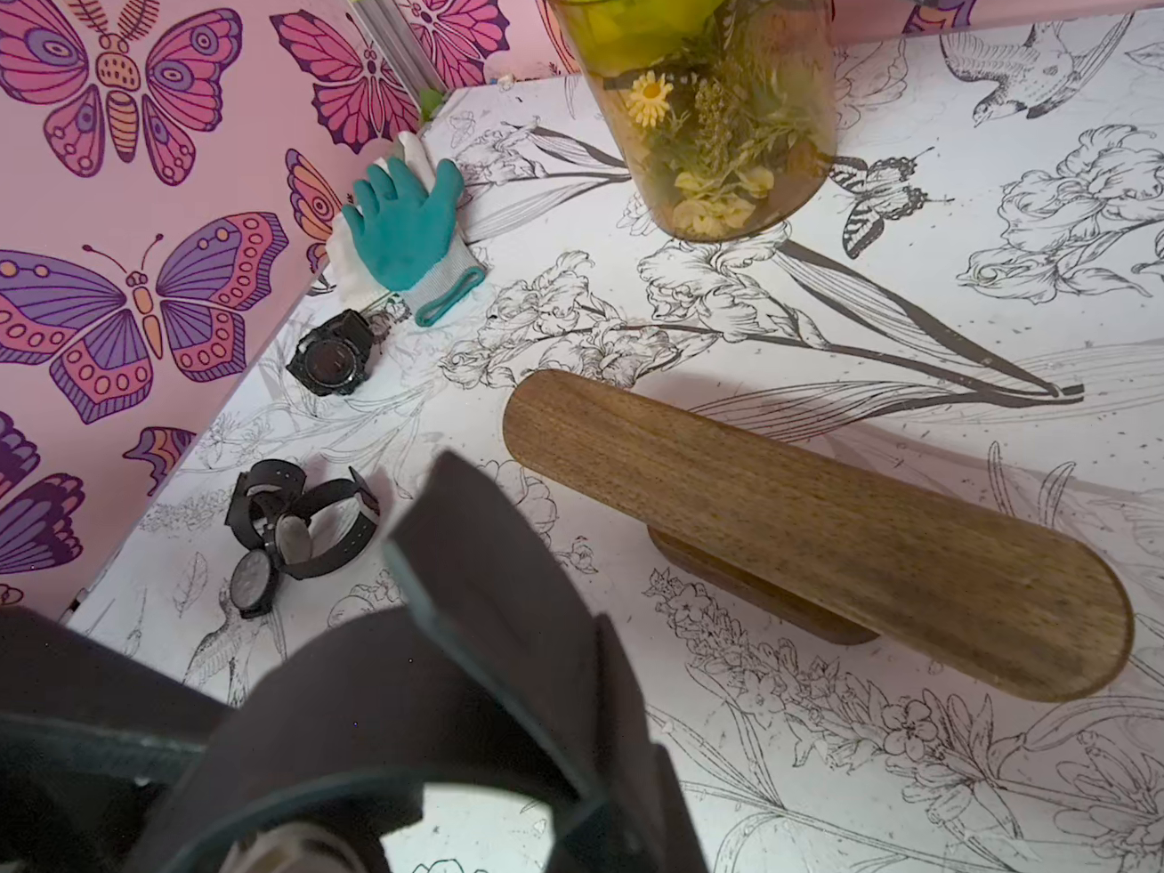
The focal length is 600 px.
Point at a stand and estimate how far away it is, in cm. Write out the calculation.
Pixel: (819, 528)
Opposite edges: (504, 442), (1132, 647)
Apparent span = √((1132 − 504)² + (647 − 442)²) = 661 px
Physical span ≈ 24.5 cm
Distance from the camera = focal length × physical span ÷ apparent span = 600 × 24.5 ÷ 661 = 22.2 cm
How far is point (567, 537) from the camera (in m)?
0.358
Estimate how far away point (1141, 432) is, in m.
0.269
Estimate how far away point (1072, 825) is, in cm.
21.7
